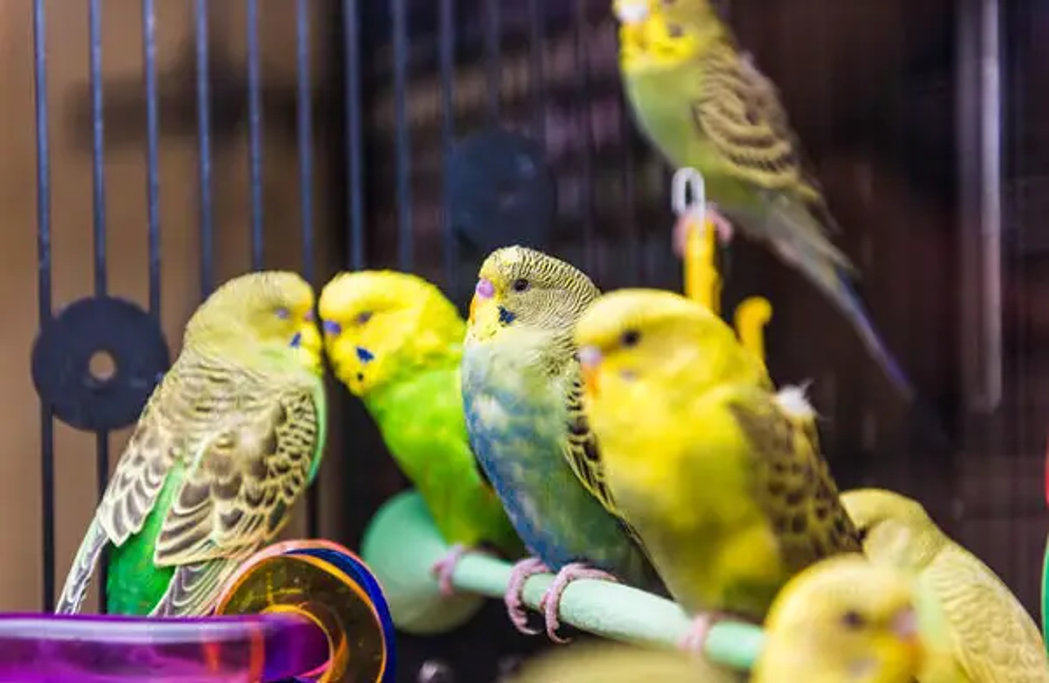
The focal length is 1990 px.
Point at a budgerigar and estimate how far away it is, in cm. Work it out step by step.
Position in the image: (542, 425)
Edges: (507, 247), (556, 638)
Apparent size = √((556 - 507)² + (638 - 247)²) = 394 px
Actual size ≈ 11.9 cm
Depth = focal length · actual size / apparent size = 1990 · 11.9 / 394 = 60.1 cm
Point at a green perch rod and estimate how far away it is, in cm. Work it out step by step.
Position in the image: (488, 575)
Edges: (362, 551), (757, 652)
Apparent size = √((757 - 362)² + (652 - 551)²) = 408 px
Actual size ≈ 14.8 cm
Depth = focal length · actual size / apparent size = 1990 · 14.8 / 408 = 72.2 cm
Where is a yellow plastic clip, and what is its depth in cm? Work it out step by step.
Position in the image: (707, 262)
Edges: (673, 175), (763, 360)
Apparent size = √((763 - 673)² + (360 - 175)²) = 206 px
Actual size ≈ 6.9 cm
Depth = focal length · actual size / apparent size = 1990 · 6.9 / 206 = 66.7 cm
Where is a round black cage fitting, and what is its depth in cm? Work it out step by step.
Position in the image: (98, 362)
Edges: (55, 414), (145, 313)
Apparent size = √((145 - 55)² + (414 - 313)²) = 135 px
Actual size ≈ 4.7 cm
Depth = focal length · actual size / apparent size = 1990 · 4.7 / 135 = 69.3 cm
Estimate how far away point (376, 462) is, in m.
0.754
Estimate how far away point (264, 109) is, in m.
0.750
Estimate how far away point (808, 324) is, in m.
0.650
